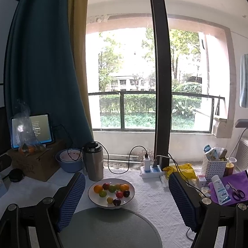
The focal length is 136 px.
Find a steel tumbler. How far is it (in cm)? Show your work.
Position in the image: (93, 162)
Edges: (83, 162), (103, 161)
Apparent span = √((103 − 83)² + (162 − 161)²) = 20 px
Actual span ≈ 8.8 cm
Depth = focal length × actual span ÷ apparent span = 136 × 8.8 ÷ 20 = 59.8 cm
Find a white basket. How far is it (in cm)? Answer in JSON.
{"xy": [215, 167], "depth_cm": 47.5}
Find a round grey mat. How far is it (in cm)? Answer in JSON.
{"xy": [111, 237], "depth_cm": 31.1}
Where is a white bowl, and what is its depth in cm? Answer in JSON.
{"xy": [129, 196], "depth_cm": 47.7}
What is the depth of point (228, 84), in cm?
150.7
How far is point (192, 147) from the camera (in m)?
2.025
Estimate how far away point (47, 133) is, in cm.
65.3
